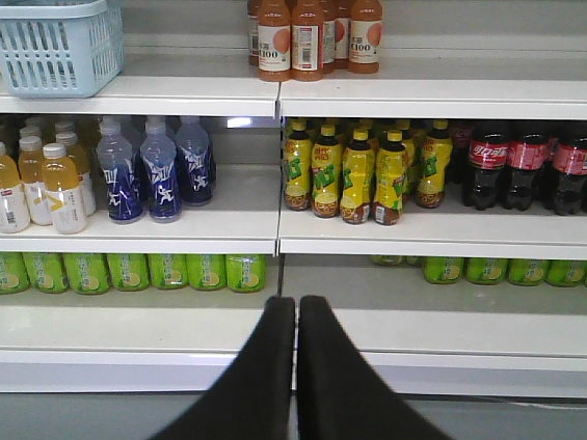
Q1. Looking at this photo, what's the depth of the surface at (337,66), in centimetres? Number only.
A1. 109.7

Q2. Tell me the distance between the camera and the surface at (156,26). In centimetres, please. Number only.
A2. 118.4

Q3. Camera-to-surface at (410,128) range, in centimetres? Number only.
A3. 112.0

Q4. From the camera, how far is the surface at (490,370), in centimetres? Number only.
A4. 115.3

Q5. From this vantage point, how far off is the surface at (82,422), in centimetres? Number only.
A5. 115.8

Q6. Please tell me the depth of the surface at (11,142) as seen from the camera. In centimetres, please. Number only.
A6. 109.0

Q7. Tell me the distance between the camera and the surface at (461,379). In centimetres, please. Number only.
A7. 117.5

